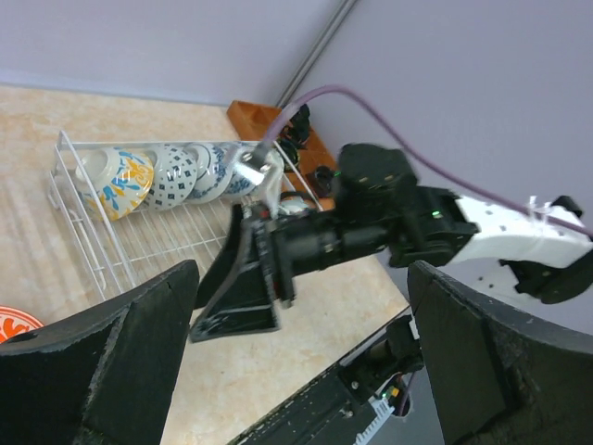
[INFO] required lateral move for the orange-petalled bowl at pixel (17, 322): left
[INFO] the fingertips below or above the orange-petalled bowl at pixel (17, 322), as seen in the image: above
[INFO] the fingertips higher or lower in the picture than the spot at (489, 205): lower
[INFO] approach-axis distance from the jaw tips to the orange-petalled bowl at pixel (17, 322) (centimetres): 9
